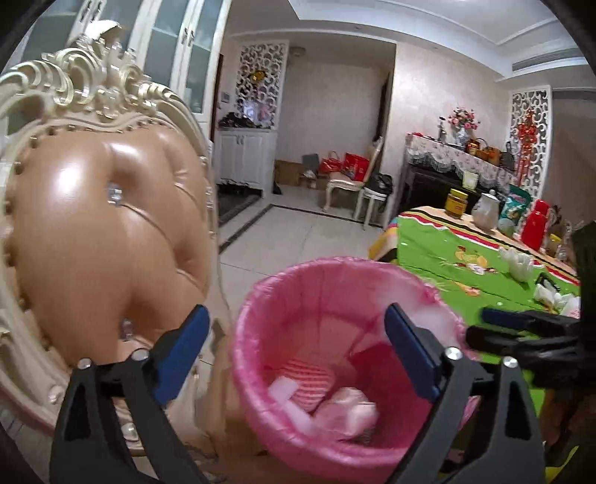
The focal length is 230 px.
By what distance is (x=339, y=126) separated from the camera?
350.6 centimetres

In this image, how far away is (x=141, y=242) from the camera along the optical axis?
0.608ft

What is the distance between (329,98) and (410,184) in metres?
2.291

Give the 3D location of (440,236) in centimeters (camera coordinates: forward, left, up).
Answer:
(54.3, -39.3, 2.5)

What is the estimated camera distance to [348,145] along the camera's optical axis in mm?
3598

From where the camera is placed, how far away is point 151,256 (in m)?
0.197

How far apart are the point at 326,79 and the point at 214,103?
1.958 meters

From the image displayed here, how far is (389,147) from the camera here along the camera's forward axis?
2.455 meters

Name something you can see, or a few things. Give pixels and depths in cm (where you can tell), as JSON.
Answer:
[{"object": "tan padded chair", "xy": [97, 231]}, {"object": "red flask", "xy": [535, 223]}, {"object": "pink bin", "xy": [354, 304], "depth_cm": 28.6}]

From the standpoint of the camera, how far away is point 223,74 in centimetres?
248.2

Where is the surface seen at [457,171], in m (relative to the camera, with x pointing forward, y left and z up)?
(2.054, -1.817, 0.844)

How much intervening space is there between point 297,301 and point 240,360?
13.0 cm

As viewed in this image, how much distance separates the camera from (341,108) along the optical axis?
3355mm

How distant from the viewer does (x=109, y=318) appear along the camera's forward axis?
0.448 feet

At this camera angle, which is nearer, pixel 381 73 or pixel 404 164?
pixel 404 164

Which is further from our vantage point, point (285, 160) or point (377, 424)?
point (285, 160)

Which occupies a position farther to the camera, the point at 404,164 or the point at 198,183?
the point at 404,164

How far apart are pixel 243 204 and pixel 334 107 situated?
7.627 feet
